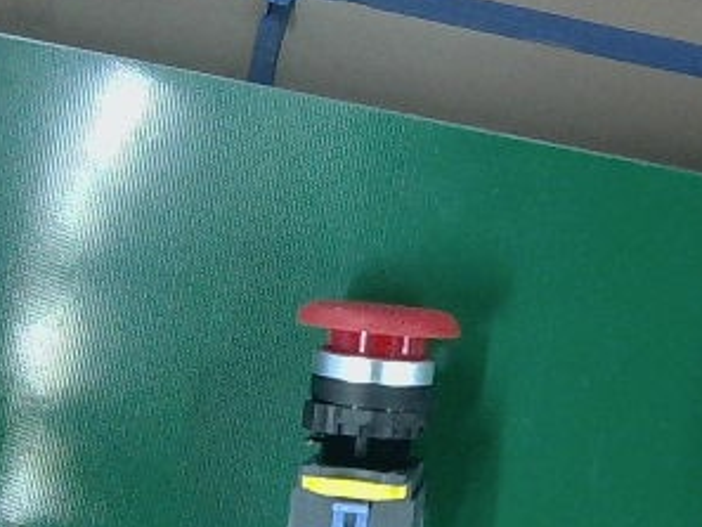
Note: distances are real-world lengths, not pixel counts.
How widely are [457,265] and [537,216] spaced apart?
2.4 cm

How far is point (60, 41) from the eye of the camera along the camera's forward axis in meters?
0.371

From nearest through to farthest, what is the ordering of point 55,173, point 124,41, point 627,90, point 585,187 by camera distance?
1. point 585,187
2. point 55,173
3. point 627,90
4. point 124,41

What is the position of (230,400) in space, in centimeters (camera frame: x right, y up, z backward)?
(-3.1, -3.6, -29.4)

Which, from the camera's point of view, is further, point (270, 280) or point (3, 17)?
point (3, 17)

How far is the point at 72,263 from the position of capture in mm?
302

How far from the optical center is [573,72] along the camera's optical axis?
344mm

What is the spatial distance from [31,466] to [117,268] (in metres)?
0.058

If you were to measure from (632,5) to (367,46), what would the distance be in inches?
3.30

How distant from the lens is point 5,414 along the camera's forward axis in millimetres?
304

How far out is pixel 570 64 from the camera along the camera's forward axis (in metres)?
0.344

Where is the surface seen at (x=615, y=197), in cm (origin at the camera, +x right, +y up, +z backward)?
(6.8, 1.7, -27.8)

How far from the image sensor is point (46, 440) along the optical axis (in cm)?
30.2

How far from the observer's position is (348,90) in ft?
1.169

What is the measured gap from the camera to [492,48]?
34.8cm

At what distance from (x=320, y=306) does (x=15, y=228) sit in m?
0.087

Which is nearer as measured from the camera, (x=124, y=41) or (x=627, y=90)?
(x=627, y=90)
